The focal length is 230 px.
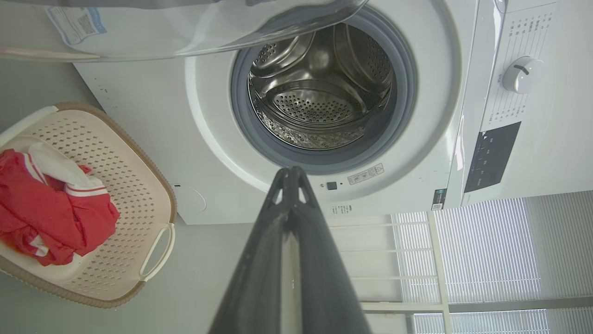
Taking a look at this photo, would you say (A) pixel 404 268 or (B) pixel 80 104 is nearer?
(B) pixel 80 104

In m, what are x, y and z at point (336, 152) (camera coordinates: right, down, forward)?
(0.097, -0.019, 0.533)

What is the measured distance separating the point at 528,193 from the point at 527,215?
67.73 inches

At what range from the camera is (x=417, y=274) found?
1.788 metres

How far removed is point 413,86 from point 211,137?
1.358 feet

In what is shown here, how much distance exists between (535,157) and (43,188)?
91.1cm

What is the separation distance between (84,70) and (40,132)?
155 millimetres

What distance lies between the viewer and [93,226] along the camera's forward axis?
378 mm

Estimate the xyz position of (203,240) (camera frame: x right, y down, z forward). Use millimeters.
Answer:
(-323, 284, 804)

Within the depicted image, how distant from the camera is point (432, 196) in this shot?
514 mm

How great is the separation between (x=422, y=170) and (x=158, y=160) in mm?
603

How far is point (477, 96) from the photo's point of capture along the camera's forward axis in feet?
1.258

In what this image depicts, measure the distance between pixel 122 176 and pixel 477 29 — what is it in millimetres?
688

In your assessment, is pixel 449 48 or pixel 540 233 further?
pixel 540 233

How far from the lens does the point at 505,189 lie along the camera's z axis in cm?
50.7

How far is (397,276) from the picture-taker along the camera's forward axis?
5.921ft

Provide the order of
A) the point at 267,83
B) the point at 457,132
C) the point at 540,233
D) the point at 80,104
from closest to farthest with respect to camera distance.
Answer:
the point at 80,104 → the point at 457,132 → the point at 267,83 → the point at 540,233

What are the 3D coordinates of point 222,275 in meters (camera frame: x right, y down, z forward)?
(-0.282, 0.450, 0.885)

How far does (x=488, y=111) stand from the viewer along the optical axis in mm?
398

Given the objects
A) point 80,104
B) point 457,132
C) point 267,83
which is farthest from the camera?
point 267,83

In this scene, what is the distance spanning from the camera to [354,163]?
50.5 centimetres

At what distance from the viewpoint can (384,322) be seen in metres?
1.790

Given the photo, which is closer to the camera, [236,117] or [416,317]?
[236,117]
